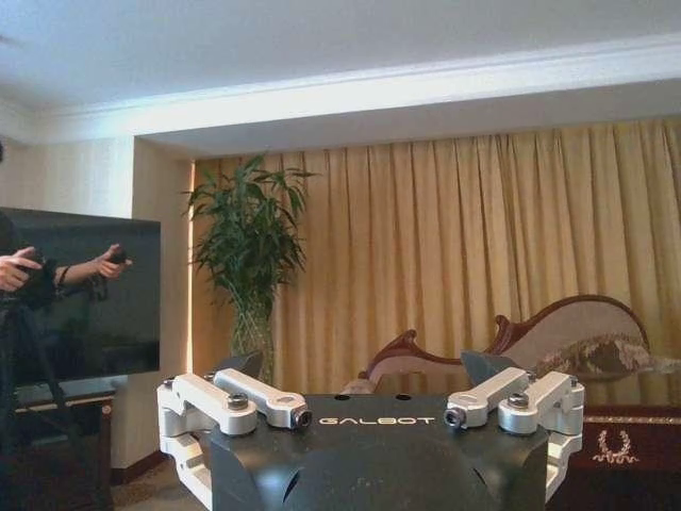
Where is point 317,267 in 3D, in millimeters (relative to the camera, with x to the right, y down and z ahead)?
(-193, 51, 3357)

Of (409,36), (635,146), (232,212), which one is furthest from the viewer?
(635,146)

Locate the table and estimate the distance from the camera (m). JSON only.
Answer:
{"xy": [627, 448], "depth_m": 0.989}

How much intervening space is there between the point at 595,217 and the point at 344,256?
190.2cm

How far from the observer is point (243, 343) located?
8.759ft

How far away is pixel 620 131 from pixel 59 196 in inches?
161.66

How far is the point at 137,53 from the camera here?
2.265m

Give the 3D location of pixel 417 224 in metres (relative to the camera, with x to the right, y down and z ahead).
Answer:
(0.589, -0.290, 3.262)

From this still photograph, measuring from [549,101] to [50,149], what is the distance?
337.2cm

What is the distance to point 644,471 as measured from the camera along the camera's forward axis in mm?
981

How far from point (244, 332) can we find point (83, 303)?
0.920 m

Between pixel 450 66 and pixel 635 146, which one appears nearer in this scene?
pixel 450 66

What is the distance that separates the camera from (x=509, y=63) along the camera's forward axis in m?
2.455

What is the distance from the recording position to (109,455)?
2249 millimetres

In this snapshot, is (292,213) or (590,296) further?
(292,213)

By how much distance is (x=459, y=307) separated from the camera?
3.146 meters

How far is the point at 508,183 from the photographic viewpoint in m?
3.190

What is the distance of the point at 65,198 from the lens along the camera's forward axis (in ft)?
9.470
